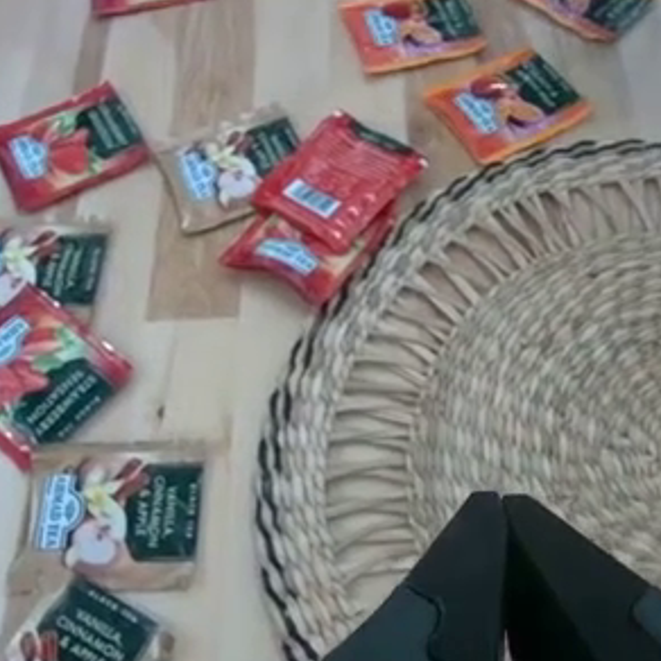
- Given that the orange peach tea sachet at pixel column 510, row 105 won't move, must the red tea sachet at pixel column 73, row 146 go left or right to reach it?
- Right.
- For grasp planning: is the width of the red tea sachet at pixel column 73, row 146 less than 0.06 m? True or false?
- False.
